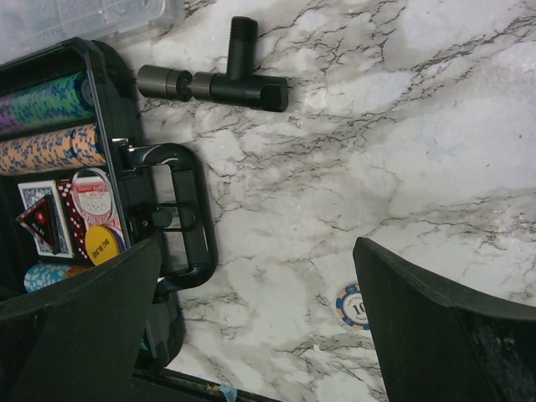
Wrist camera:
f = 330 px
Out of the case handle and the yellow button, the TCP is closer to the case handle.
